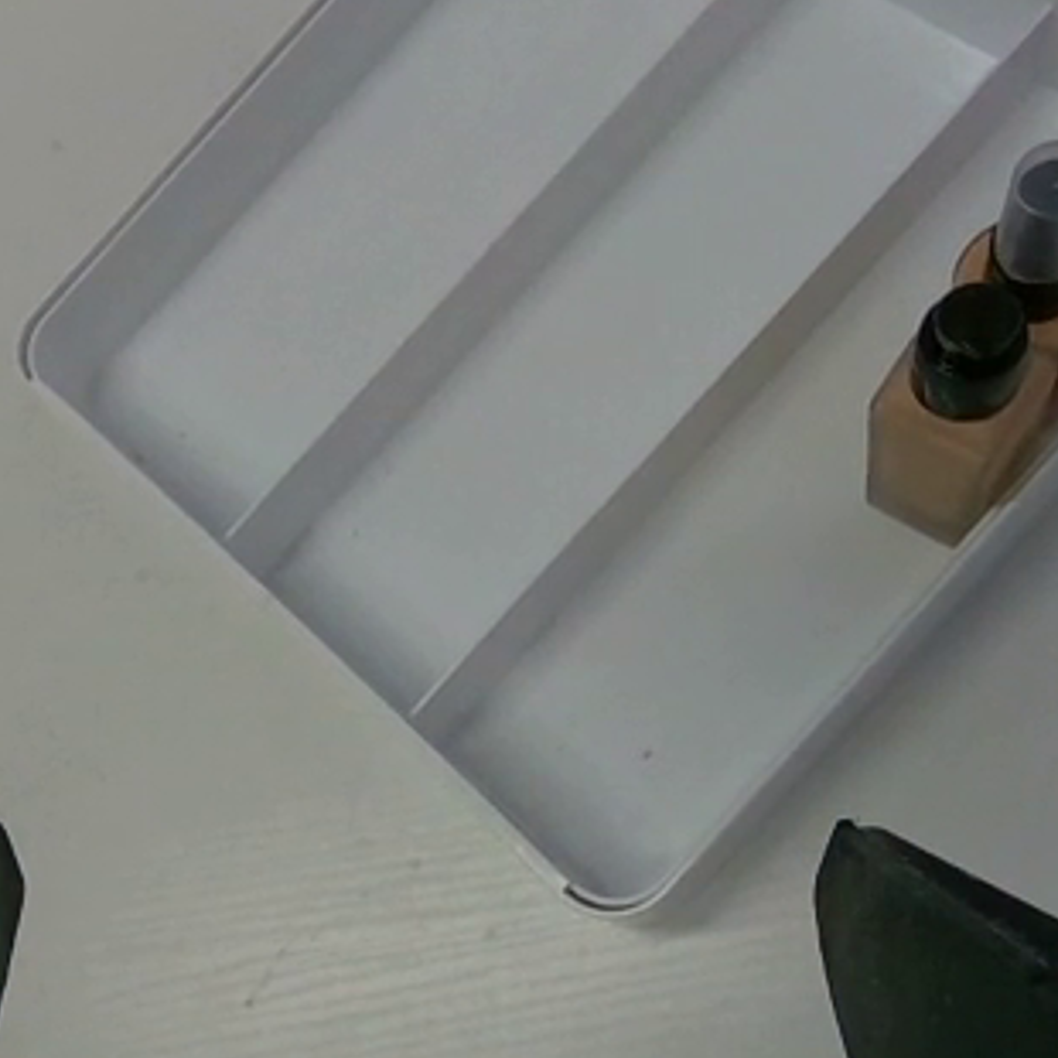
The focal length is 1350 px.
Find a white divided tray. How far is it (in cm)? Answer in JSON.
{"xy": [506, 322], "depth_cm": 41.6}
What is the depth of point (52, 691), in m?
0.44
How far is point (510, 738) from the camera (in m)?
0.38
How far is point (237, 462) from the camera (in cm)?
43.3
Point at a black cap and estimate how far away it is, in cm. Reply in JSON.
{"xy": [970, 349], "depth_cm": 27.8}
